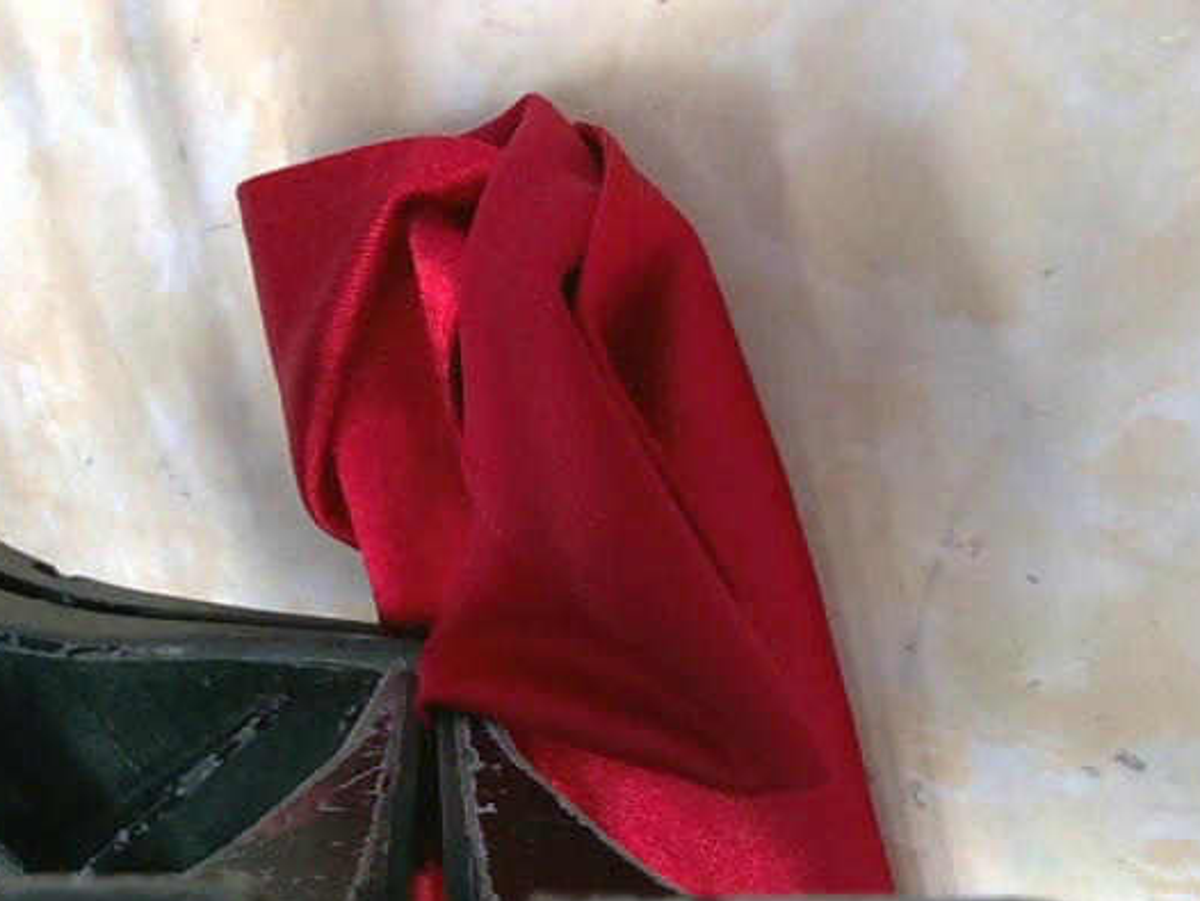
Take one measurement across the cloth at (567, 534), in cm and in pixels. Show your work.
Actual span ≈ 6.6 cm
Endpoints: (375, 591), (782, 471)
Span in pixels = sqrt((782 - 375)^2 + (591 - 471)^2) = 424 px
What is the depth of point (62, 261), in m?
0.238
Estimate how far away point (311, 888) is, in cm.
7.3
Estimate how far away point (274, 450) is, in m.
0.210
